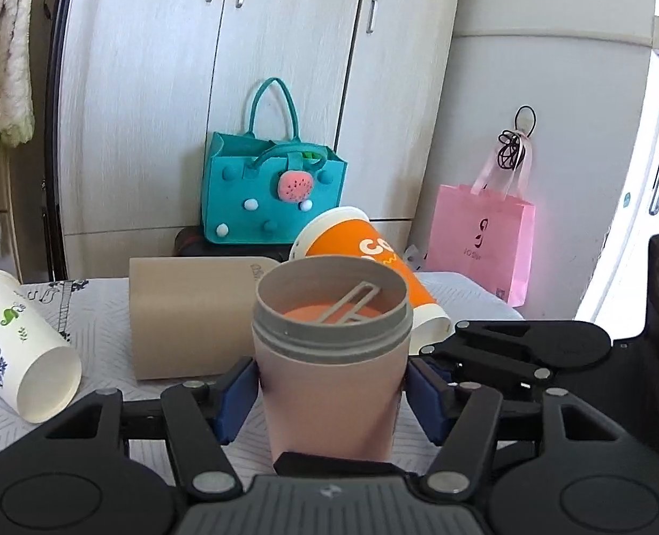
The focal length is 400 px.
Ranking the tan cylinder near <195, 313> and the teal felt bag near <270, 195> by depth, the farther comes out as the teal felt bag.
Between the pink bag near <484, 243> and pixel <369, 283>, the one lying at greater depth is the pink bag near <484, 243>.
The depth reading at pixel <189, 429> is 0.076 m.
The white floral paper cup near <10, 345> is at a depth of 0.156 m.
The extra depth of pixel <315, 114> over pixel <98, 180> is 0.192 m.
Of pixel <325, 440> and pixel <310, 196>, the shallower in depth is pixel <325, 440>.
